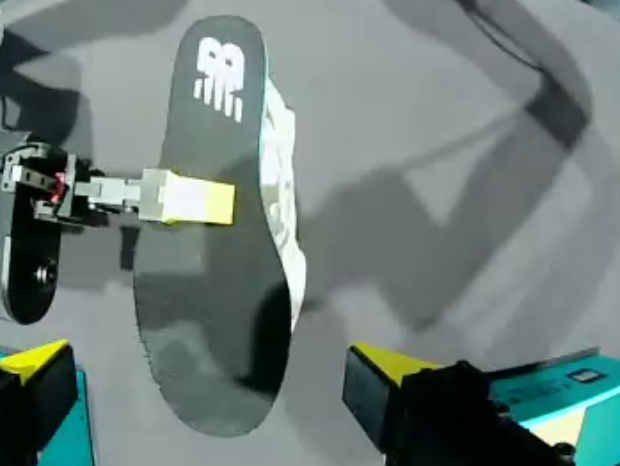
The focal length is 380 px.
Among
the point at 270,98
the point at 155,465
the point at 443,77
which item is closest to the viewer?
the point at 270,98

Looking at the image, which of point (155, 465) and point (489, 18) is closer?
point (155, 465)

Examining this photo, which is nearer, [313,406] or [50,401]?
[50,401]

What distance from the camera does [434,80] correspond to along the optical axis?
45.8cm

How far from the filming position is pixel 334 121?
0.443 meters

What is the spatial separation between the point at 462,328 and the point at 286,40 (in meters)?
0.429

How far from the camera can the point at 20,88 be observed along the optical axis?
40.9cm

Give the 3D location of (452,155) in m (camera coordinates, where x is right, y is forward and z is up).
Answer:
(0.186, 0.453, 0.095)

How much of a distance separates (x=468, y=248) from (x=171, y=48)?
462mm

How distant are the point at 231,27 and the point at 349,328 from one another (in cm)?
33.8

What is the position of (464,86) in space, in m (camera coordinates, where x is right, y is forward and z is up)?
(0.222, 0.461, 0.193)

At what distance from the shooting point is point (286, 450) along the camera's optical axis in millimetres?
415

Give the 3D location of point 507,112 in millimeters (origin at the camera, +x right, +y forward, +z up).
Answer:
(290, 465, 161)

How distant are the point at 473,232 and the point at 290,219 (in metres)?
0.251

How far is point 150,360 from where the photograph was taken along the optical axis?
0.625 feet

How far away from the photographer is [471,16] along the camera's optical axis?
1.546 ft

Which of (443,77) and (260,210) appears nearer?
(260,210)

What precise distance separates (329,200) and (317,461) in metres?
0.327

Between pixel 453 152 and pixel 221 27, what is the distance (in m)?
0.342

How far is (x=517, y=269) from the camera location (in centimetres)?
45.4

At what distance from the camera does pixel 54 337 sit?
0.395m

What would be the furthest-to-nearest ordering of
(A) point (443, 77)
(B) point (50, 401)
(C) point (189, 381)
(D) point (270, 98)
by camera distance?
(A) point (443, 77) > (D) point (270, 98) > (C) point (189, 381) > (B) point (50, 401)

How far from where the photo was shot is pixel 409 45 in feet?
1.503
